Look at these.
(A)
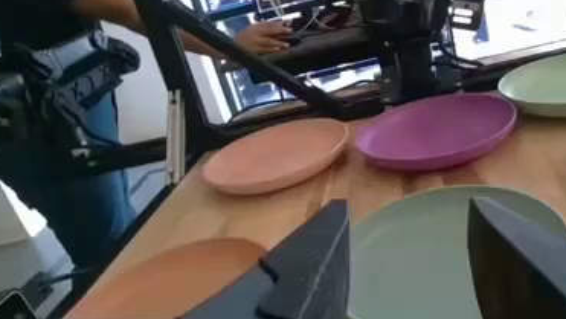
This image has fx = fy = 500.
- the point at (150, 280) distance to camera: 49.6 cm
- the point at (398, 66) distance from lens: 71.2 cm
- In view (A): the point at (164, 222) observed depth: 62.2 cm
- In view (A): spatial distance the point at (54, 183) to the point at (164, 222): 40.1 cm
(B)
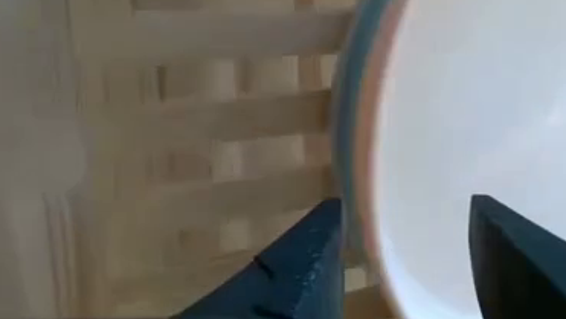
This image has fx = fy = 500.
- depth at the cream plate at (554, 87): 17.0 cm
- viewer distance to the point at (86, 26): 14.6 cm
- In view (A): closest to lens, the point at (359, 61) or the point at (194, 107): the point at (194, 107)
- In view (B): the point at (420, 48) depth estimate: 13.8 cm
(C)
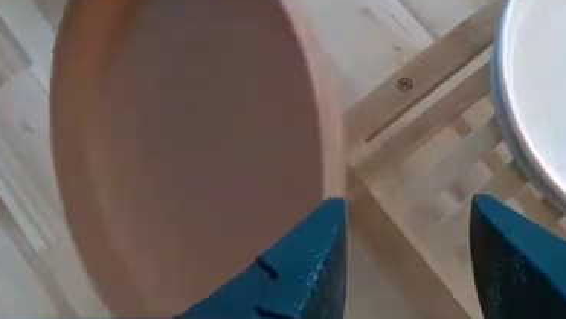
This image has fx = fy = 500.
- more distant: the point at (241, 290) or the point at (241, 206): the point at (241, 206)
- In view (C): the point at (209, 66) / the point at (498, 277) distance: 15.1 cm
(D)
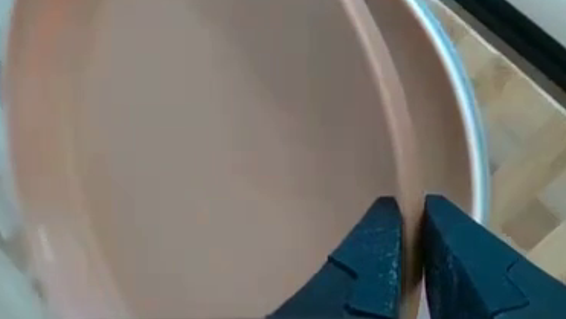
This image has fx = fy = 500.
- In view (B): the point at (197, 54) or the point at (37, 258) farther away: the point at (37, 258)
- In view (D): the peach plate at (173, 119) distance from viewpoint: 18.3 cm
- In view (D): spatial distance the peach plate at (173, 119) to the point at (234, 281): 6.0 cm
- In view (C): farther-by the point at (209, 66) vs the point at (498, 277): 12.1 cm
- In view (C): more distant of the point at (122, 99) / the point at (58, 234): the point at (58, 234)
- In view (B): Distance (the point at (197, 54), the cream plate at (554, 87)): 12.7 cm
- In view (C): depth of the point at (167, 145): 23.1 cm
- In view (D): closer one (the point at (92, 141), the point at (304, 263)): the point at (304, 263)
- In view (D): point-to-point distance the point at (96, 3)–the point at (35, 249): 10.3 cm
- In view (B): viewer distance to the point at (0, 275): 32.3 cm
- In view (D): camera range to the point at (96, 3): 19.3 cm
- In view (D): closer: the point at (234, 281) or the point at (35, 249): the point at (234, 281)
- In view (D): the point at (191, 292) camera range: 18.9 cm
